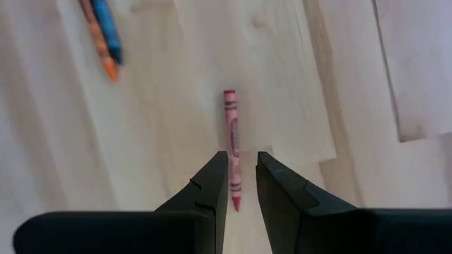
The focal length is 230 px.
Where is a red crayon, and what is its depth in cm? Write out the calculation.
Pixel: (229, 92)
Opposite edges: (229, 90), (237, 211)
Size in the image = sqrt((237 - 229)**2 + (211 - 90)**2) = 121 px
Physical size ~ 9.2 cm
Distance = focal length * physical size / size in the image = 230 * 9.2 / 121 = 17.5 cm
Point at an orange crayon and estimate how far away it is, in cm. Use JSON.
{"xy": [109, 63], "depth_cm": 17.1}
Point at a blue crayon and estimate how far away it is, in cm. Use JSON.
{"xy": [102, 13], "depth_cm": 16.7}
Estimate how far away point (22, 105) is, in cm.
18.9
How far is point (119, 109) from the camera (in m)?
0.18
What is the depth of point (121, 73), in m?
0.18
